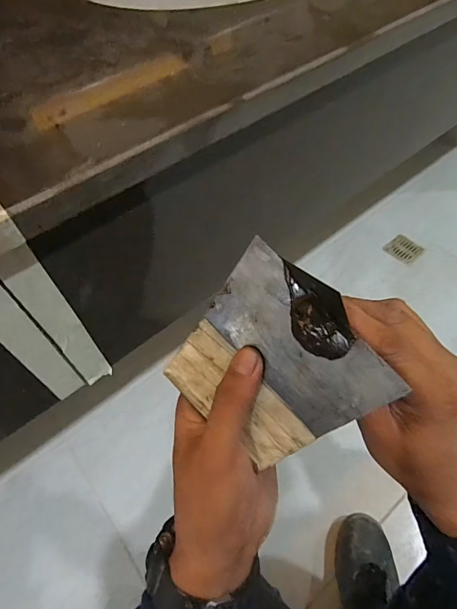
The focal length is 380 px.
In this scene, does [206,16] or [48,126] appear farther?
[206,16]

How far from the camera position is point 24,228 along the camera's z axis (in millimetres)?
207

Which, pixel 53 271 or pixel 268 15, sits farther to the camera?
pixel 268 15

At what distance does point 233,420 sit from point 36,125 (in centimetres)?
22.1

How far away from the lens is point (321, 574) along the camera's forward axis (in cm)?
75.4

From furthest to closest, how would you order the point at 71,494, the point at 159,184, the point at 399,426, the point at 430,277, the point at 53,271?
1. the point at 430,277
2. the point at 71,494
3. the point at 159,184
4. the point at 53,271
5. the point at 399,426

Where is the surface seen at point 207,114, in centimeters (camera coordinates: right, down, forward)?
(-1.4, -12.3, 24.4)

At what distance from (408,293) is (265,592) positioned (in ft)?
2.978

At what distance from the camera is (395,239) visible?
1.251 m

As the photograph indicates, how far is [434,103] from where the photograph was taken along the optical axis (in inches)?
50.13

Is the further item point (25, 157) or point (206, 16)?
point (206, 16)

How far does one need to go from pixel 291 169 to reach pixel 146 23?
81.6cm

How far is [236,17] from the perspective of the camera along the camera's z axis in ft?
1.080

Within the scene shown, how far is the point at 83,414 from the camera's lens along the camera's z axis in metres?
0.969

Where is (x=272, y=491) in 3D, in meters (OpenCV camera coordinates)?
(0.029, 0.121, 0.245)

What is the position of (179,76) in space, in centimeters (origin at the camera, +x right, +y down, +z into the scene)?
(-3.6, -16.5, 27.3)

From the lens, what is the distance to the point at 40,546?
2.674 feet

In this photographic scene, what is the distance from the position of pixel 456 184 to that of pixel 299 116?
0.680m

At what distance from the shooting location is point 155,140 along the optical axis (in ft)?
0.755

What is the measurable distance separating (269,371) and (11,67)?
1.015 ft

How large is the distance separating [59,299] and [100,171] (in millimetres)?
104

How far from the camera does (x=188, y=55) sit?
0.292 meters

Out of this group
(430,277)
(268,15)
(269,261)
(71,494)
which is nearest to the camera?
(269,261)
